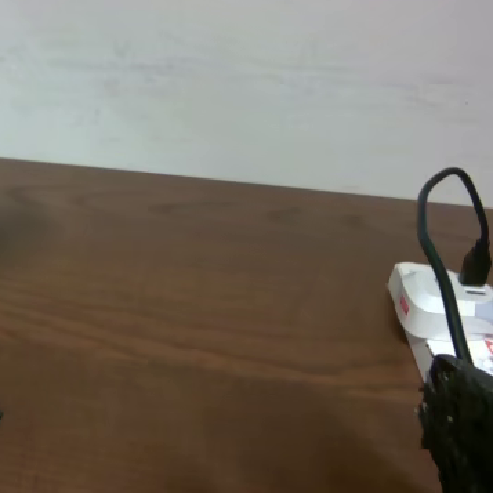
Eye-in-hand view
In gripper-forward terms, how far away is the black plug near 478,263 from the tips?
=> 22.0 cm more.
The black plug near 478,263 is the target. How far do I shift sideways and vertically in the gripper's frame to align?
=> Move the gripper 21.2 cm right and 7.8 cm down.
